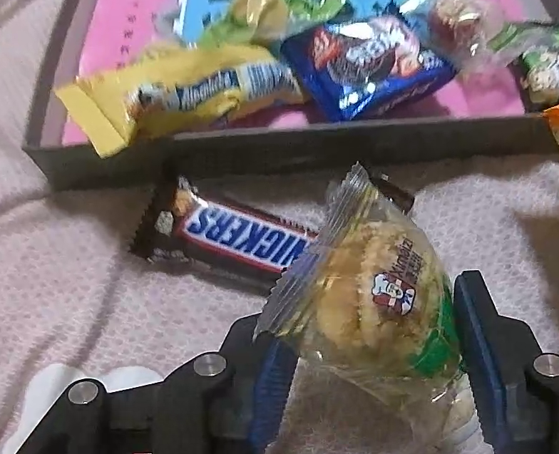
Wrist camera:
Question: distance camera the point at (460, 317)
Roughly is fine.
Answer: 10 cm

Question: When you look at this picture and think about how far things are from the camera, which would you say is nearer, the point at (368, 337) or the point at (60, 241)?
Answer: the point at (368, 337)

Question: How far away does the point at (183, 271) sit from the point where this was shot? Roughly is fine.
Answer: 18 cm

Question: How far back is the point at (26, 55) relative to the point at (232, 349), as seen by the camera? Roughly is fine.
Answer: 12 cm

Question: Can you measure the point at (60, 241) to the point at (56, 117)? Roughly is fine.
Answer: 6 cm

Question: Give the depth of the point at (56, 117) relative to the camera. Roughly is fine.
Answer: 19 cm

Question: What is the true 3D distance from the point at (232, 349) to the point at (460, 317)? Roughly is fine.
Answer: 5 cm

